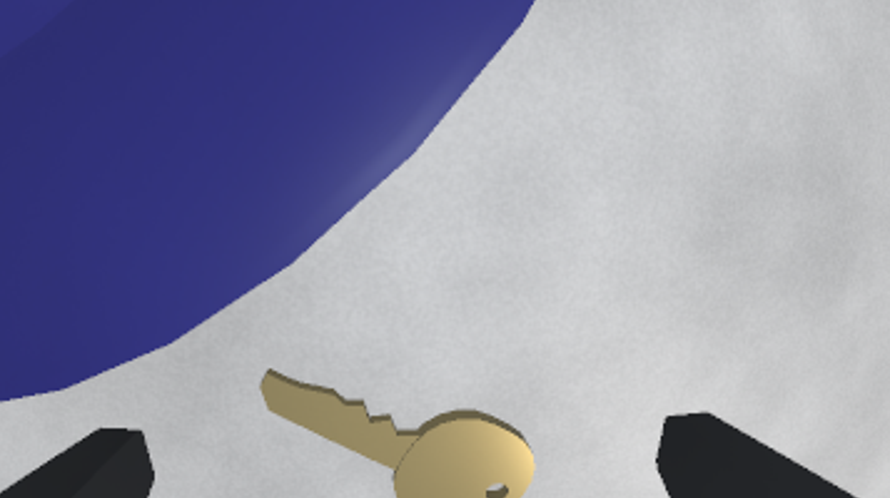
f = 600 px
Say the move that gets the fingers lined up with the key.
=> 0.1 in right; 0.2 in down.
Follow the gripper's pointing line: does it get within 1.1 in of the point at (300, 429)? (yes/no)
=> Yes.
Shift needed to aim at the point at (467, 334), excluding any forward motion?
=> 0.4 in right; 0.6 in up.
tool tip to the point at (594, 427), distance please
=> Roughly 1.4 in.
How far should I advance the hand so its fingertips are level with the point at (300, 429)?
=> Roughly 0.3 in.
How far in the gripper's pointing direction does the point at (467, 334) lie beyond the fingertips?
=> Roughly 0.4 in.
